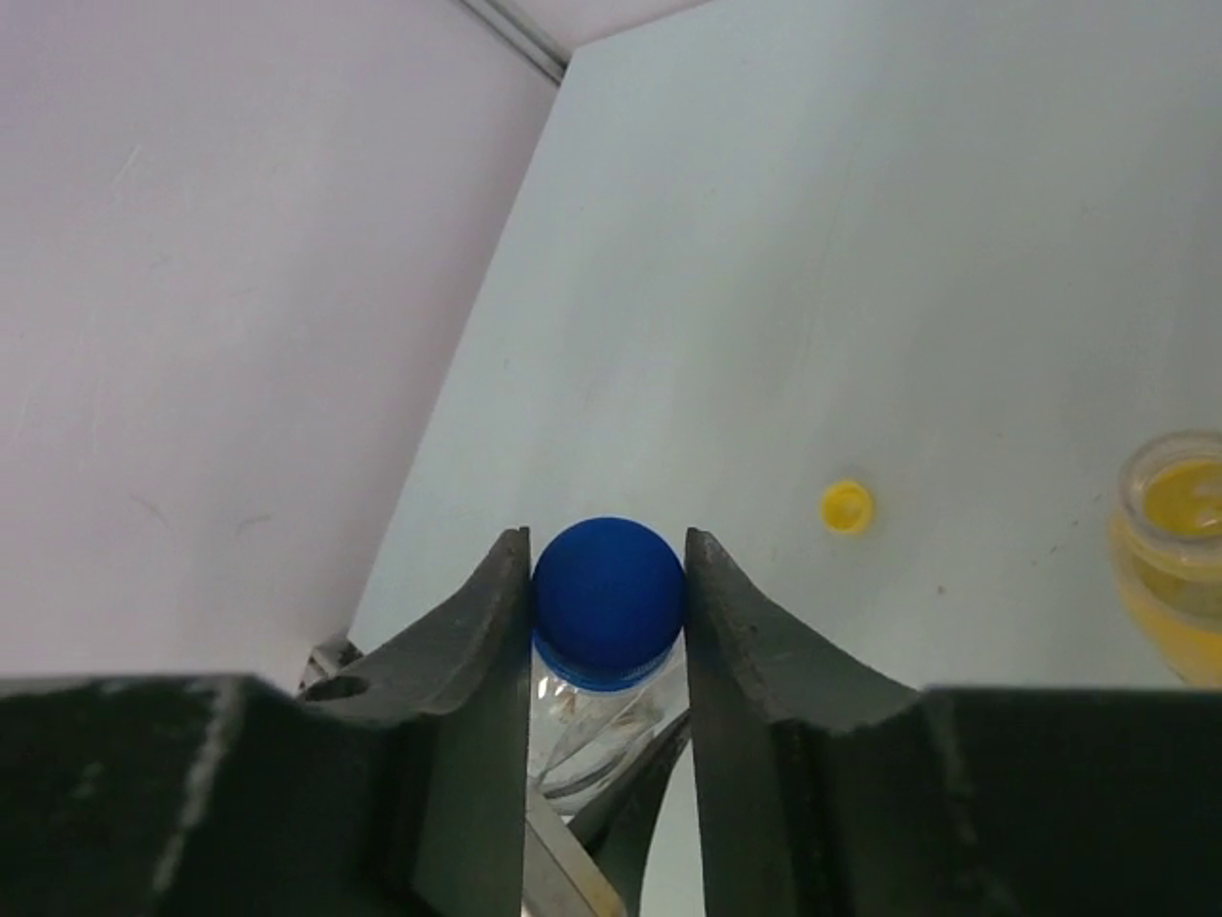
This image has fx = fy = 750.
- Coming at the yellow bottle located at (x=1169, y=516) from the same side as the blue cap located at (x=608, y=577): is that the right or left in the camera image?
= left
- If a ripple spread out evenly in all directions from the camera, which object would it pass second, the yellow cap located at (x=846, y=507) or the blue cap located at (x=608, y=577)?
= the yellow cap
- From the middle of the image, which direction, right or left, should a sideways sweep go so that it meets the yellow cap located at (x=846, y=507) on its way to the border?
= right
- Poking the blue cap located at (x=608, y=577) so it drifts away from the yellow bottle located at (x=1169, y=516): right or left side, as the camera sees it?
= right
